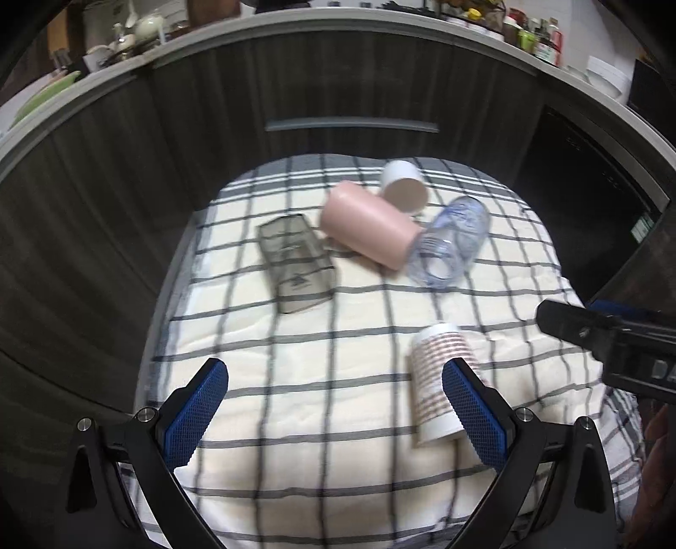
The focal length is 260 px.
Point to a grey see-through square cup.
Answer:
(295, 263)

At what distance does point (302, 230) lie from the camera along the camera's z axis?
0.28 m

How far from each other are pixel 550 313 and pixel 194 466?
0.980 feet

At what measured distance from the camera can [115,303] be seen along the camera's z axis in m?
0.52

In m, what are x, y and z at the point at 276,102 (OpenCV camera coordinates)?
(-0.187, -0.583, 0.657)

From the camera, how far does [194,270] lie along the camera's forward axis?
0.31 meters

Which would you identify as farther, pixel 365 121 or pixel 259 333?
pixel 365 121

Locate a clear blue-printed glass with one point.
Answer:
(452, 243)

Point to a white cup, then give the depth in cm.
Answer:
(403, 183), 31.4 cm

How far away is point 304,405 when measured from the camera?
0.713 ft

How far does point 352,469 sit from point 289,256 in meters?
0.21

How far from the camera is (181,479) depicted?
163mm

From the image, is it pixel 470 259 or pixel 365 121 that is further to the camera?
pixel 365 121

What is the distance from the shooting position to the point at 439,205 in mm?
378

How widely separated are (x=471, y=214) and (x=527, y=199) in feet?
2.82

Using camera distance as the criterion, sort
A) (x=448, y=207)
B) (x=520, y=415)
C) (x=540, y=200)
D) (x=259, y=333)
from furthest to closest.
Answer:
1. (x=540, y=200)
2. (x=448, y=207)
3. (x=259, y=333)
4. (x=520, y=415)

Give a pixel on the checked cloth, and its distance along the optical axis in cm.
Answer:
[295,380], 23.1 cm

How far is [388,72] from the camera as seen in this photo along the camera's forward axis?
0.58 metres

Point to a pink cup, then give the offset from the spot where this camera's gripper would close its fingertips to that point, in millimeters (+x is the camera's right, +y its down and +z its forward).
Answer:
(367, 223), offset (36, -102, 142)

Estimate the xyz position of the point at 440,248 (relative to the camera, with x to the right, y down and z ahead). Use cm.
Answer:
(10.8, -3.8, 24.8)

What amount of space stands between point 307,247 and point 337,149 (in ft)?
2.32

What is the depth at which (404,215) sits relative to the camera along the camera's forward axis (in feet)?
0.92
